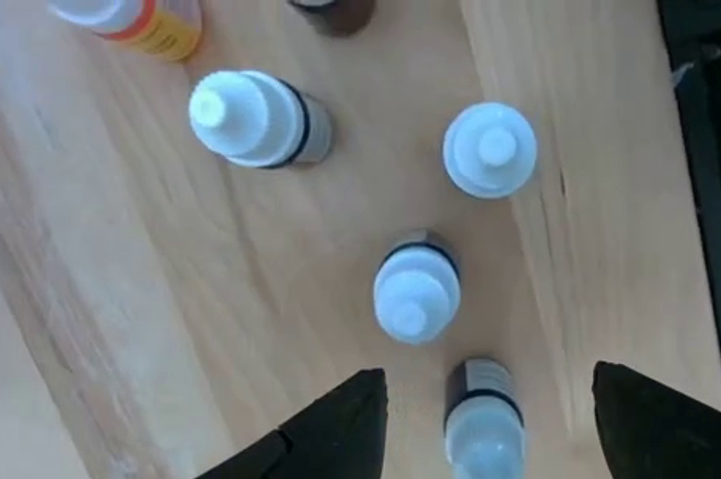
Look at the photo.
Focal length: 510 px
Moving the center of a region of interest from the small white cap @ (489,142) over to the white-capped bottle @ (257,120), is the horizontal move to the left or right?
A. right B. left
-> B
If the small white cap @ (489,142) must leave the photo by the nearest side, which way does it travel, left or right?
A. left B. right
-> B
